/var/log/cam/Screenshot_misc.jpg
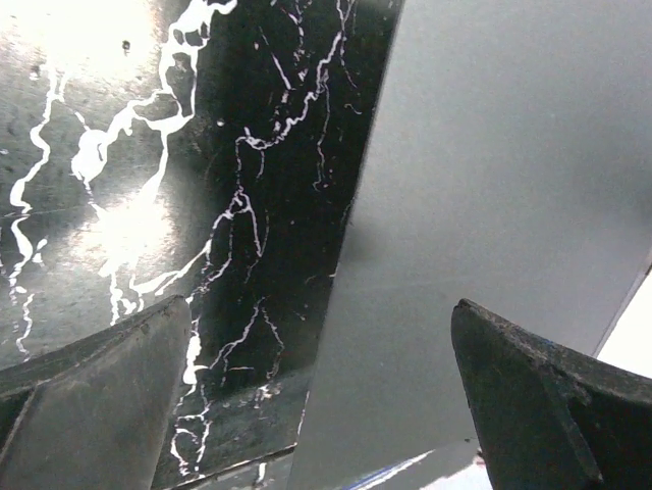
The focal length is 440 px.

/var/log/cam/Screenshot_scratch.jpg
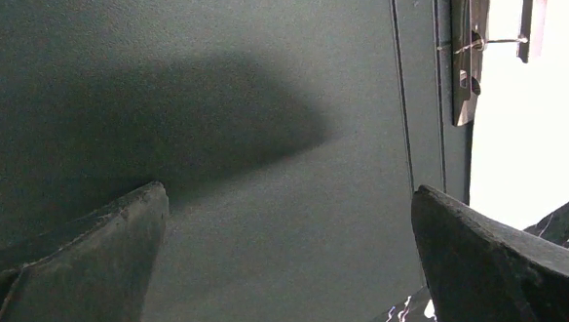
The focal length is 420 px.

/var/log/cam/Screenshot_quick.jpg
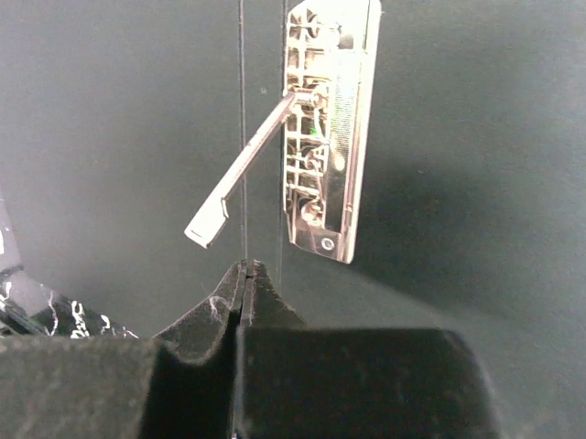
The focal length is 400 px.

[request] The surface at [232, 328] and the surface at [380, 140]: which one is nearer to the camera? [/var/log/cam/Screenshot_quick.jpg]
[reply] the surface at [232, 328]
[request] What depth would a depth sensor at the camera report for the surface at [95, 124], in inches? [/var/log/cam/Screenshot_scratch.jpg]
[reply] about 5.2in
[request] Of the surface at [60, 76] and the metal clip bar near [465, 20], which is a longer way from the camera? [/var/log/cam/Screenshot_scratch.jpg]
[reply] the metal clip bar near [465, 20]
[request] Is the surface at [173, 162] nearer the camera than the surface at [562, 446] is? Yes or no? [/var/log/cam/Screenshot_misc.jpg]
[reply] no
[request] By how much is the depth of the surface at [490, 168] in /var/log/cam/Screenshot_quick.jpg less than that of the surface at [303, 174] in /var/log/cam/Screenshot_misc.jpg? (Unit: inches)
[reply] 4.3in
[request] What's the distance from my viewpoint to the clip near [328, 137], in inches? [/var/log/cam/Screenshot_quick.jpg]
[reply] about 6.1in
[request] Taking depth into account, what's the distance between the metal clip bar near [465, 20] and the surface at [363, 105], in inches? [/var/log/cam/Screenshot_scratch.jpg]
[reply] about 2.1in
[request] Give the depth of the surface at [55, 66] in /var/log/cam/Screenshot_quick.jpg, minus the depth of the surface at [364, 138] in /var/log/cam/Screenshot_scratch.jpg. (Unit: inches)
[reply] 1.4in
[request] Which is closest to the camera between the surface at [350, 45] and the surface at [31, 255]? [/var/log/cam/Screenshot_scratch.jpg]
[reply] the surface at [31, 255]
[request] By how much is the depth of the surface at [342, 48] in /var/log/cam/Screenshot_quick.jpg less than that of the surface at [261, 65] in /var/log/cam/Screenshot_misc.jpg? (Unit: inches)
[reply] 2.7in
